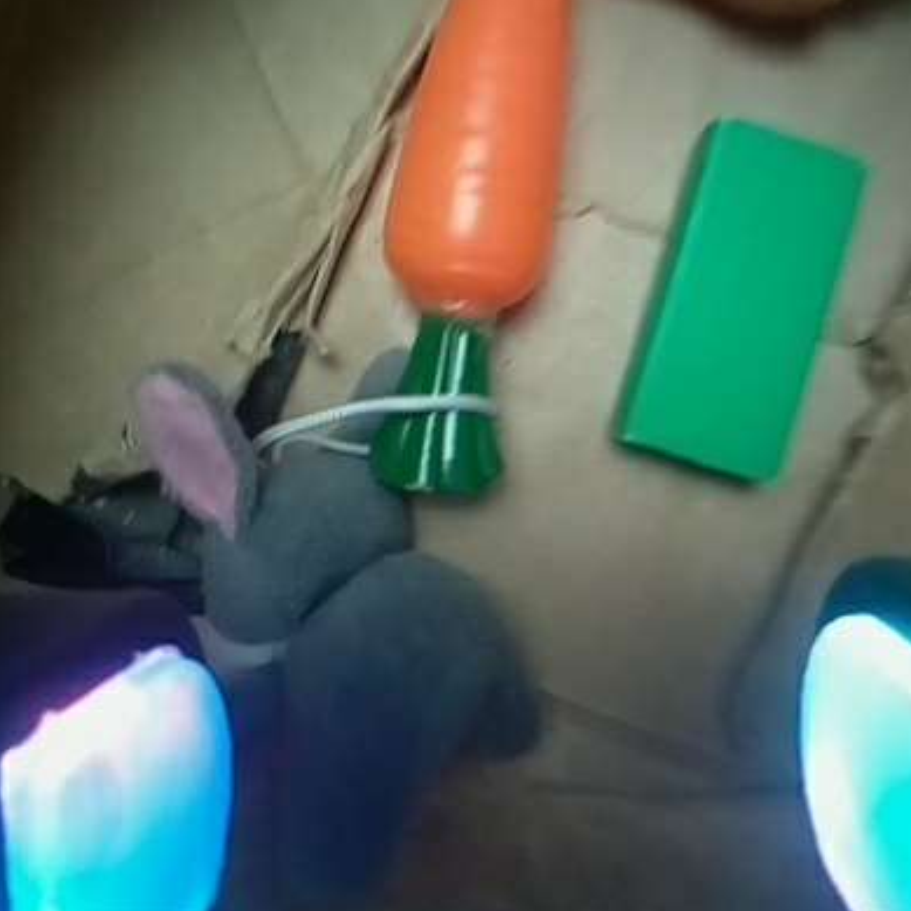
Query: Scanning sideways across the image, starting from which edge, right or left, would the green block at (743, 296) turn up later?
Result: left
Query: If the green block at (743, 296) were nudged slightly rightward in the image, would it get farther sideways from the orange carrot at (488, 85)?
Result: yes
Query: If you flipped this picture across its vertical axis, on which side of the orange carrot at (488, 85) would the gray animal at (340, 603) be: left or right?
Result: right
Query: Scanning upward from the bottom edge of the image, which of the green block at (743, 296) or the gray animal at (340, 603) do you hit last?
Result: the green block
